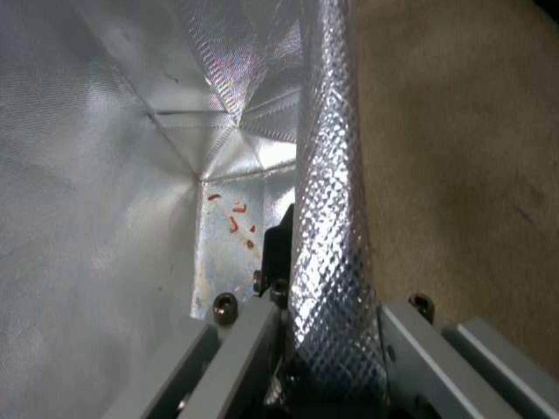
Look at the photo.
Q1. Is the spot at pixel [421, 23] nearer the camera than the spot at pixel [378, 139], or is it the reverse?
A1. The spot at pixel [378, 139].

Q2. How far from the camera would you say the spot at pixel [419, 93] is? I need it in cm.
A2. 82.2 cm.

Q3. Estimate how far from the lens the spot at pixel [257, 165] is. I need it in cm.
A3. 31.3 cm.

